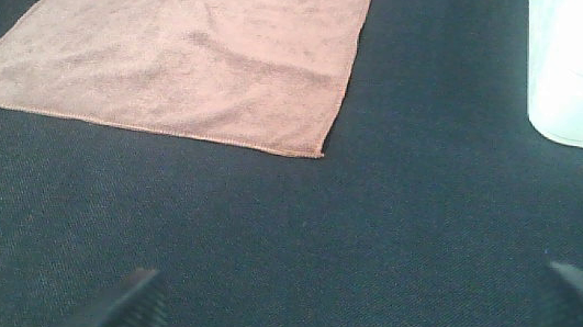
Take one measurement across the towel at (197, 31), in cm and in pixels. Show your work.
Real span ≈ 33.2 cm
Edge pixels: (35, 4), (354, 58)
Span in the image = √((354 − 35)² + (58 − 4)²) = 324 px
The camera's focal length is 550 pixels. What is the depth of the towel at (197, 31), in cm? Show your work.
Depth = focal length × real span ÷ span in the image = 550 × 33.2 ÷ 324 = 56.4 cm
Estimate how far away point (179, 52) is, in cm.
53.2
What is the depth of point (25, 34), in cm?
53.8
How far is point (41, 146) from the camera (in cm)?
45.4
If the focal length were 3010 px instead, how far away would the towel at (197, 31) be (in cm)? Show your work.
Depth = focal length × real span ÷ span in the image = 3010 × 33.2 ÷ 324 = 308.4 cm
